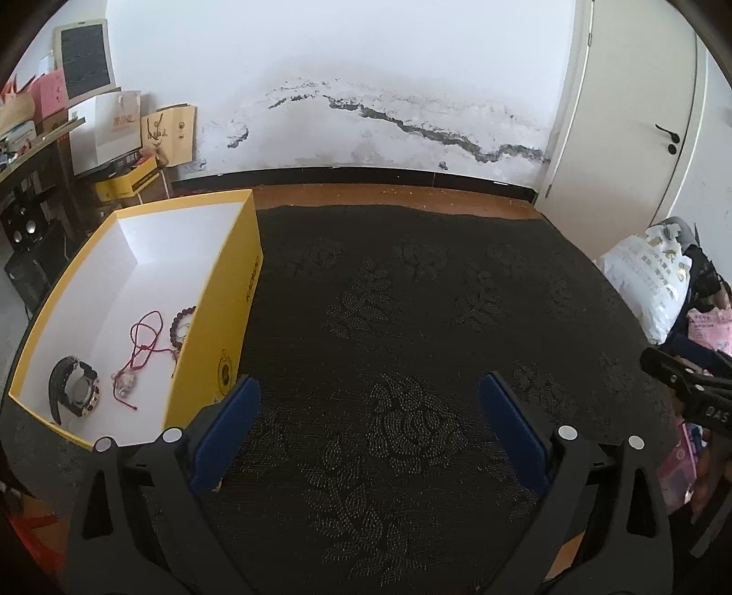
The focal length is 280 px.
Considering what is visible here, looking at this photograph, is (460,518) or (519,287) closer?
(460,518)

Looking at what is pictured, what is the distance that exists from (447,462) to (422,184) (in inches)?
65.86

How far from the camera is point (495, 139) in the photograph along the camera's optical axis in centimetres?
142.9

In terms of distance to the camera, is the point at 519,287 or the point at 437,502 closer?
the point at 437,502

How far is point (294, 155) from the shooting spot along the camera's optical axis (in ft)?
4.661

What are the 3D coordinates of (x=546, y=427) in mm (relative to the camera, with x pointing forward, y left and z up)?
(69, -57, -41)

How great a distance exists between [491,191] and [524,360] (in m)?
1.731

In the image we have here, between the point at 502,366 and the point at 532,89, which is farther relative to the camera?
the point at 532,89

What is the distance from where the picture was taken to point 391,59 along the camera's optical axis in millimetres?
1068

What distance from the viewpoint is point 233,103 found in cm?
112.3

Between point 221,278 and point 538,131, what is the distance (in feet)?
6.618

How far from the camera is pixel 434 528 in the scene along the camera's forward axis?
0.169m

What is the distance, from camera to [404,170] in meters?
1.558

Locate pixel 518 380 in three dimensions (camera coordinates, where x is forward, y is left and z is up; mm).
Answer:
(276, -172, -95)

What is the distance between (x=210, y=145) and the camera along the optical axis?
49.98 inches

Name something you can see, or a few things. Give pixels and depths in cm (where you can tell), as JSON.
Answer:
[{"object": "dark mat", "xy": [412, 343], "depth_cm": 30.4}, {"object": "dark bead bracelet", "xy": [180, 325]}, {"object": "black watch", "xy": [76, 389]}, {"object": "pendant", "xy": [142, 348], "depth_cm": 25.2}, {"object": "yellow box", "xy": [242, 275], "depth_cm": 28.1}]

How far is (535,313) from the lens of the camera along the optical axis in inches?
13.81

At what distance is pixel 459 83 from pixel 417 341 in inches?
62.38
